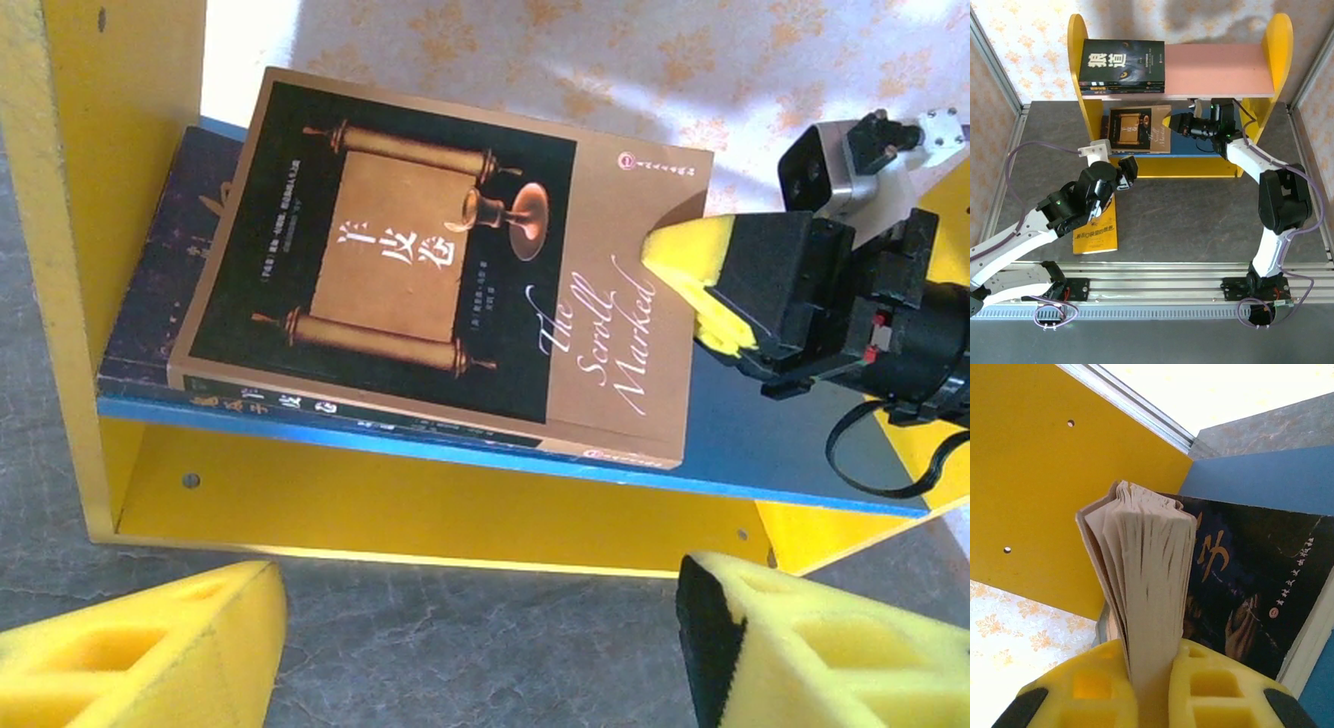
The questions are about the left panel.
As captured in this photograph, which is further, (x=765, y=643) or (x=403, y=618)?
(x=403, y=618)

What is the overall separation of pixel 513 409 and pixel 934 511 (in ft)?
1.115

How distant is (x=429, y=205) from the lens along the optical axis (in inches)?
10.23

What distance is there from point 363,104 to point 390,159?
31 millimetres

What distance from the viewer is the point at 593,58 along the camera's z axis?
1.743ft

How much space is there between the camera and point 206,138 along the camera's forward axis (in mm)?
288

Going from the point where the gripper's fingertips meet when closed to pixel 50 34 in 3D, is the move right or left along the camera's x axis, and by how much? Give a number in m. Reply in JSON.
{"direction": "left", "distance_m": 0.092}

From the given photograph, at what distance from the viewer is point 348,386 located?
0.229 metres

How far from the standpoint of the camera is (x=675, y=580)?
45.6 centimetres

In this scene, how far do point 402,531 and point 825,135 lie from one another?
319 mm

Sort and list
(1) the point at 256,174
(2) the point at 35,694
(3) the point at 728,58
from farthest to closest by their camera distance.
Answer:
1. (3) the point at 728,58
2. (1) the point at 256,174
3. (2) the point at 35,694

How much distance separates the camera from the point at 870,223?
0.278 metres

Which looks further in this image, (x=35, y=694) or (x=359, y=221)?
(x=359, y=221)

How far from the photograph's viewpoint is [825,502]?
14.27 inches

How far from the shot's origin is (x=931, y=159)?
0.269 metres

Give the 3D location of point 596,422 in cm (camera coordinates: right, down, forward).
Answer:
(4.9, 2.3, 24.6)

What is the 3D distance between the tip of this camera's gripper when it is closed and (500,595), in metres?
0.322

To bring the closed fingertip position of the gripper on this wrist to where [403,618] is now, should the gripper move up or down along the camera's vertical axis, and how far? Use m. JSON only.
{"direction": "down", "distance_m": 0.118}

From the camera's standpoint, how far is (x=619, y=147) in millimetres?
283

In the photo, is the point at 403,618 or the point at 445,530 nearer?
the point at 403,618

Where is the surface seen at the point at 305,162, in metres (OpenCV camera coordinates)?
(-0.074, -0.087, 0.254)

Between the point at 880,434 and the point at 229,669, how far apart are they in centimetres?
47.6

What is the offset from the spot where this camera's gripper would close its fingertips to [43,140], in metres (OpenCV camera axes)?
(-0.104, -0.088, 0.046)

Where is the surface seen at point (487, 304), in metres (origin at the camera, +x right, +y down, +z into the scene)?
(0.004, -0.026, 0.252)

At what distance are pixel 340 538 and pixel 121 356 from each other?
0.609 feet

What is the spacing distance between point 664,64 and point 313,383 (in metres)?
0.484

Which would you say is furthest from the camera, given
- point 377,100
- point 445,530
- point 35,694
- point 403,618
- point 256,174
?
point 445,530
